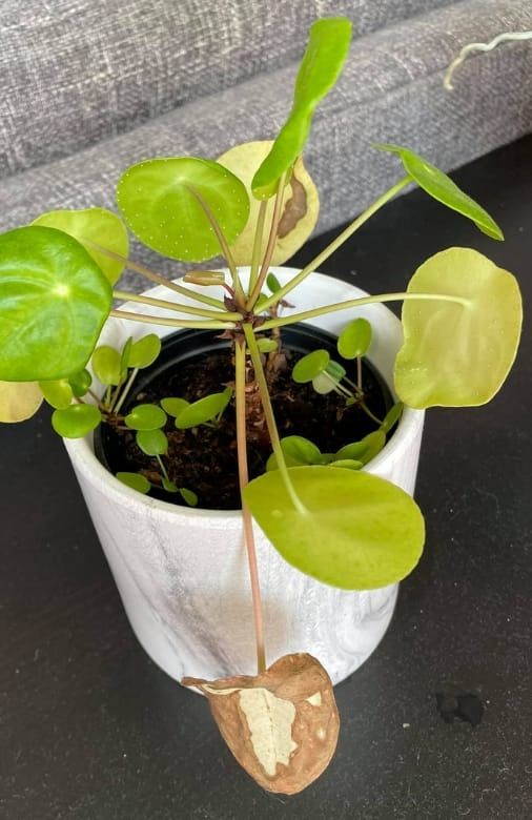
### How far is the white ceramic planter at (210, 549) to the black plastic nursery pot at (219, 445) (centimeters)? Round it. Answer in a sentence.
The 3D distance between the white ceramic planter at (210, 549) and the black plastic nursery pot at (219, 445) comes to 8 centimeters.

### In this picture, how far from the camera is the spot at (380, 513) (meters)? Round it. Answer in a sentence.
The distance between the lens and the spot at (380, 513) is 0.38 meters.

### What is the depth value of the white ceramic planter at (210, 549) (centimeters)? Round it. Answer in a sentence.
The camera is separated from the white ceramic planter at (210, 549) by 42 centimeters.

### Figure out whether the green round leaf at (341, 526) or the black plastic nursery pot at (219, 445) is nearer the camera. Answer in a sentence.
Out of the black plastic nursery pot at (219, 445) and the green round leaf at (341, 526), closest to the camera is the green round leaf.

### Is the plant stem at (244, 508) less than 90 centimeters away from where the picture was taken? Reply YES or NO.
YES.

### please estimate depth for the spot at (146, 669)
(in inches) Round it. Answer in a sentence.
In camera coordinates, the spot at (146, 669) has a depth of 21 inches.

